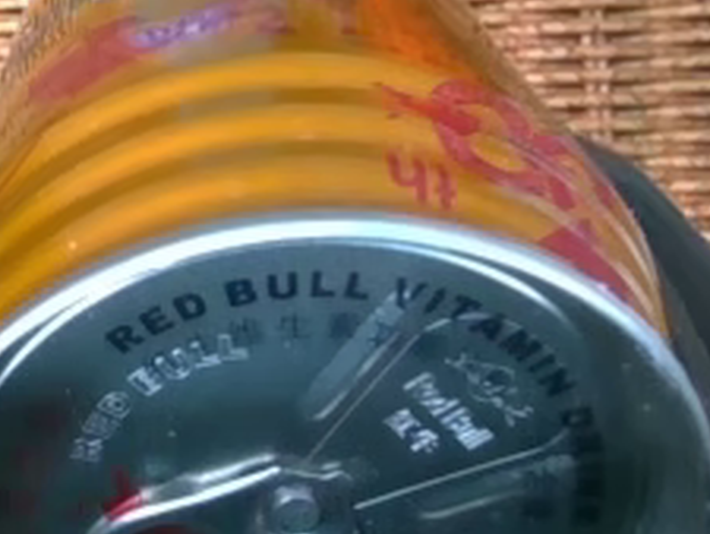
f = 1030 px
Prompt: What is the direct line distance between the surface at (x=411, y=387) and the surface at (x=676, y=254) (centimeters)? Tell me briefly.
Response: Roughly 4.4 cm.

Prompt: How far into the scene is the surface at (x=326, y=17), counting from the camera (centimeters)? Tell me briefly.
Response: The camera is 9.9 cm from the surface at (x=326, y=17).

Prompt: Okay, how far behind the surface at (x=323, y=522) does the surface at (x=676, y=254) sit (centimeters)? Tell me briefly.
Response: Roughly 2.7 cm.

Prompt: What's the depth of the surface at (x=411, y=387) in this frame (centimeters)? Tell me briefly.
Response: I'd say 8.4 cm.

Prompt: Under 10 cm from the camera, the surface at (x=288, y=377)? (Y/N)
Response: Y.

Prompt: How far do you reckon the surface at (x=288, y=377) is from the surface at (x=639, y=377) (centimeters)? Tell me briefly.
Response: Roughly 2.7 cm.

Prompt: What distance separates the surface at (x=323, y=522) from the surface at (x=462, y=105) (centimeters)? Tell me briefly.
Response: I get 3.8 cm.

